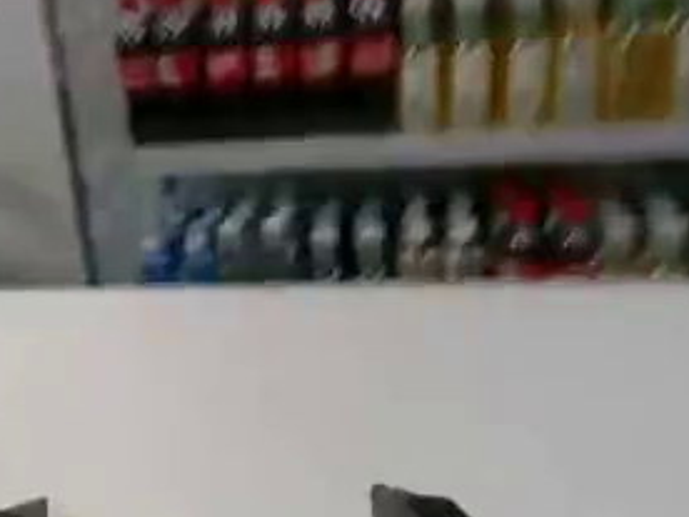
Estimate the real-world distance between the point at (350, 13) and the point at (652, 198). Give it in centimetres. 56
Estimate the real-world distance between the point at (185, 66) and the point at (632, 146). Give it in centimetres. 65
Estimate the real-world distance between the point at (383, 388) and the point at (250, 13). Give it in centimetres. 93
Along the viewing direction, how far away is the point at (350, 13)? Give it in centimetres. 125
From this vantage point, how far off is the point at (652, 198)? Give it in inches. 55
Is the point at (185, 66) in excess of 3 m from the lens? Nope.
